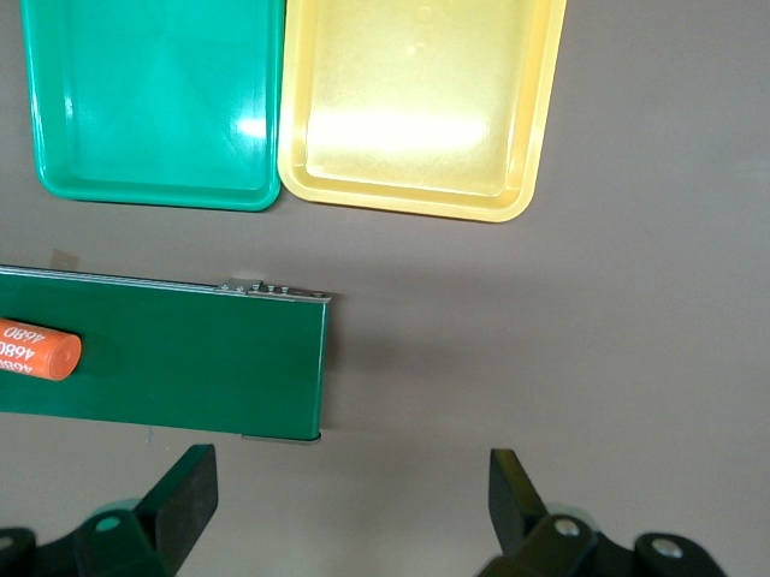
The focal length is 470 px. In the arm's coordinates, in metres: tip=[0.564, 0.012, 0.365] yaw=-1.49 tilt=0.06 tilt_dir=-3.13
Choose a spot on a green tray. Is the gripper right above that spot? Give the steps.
Green tray: pixel (225, 357)
Going straight down, the gripper lands at: (376, 287)
Error right in the image ≈ -0.153 m
Error up in the image ≈ -0.060 m
Image right, in the arm's axes = (cos(yaw), sin(yaw)) = (cos(-1.49), sin(-1.49)) = (0.081, -0.997)
Image up, in the arm's axes = (-sin(yaw), cos(yaw)) = (0.997, 0.081)
Move = error right · image right + error up · image up = -0.153 · (0.081, -0.997) + (-0.060) · (0.997, 0.081) = (-0.072, 0.148) m
New position = tip + move = (0.564, 0.012) + (-0.072, 0.148) = (0.492, 0.160) m
Length of the move = √((-0.072)² + 0.148²) = 0.165 m
Lined up (within 0.02 m)? 0.165 ≥ 0.02, so no
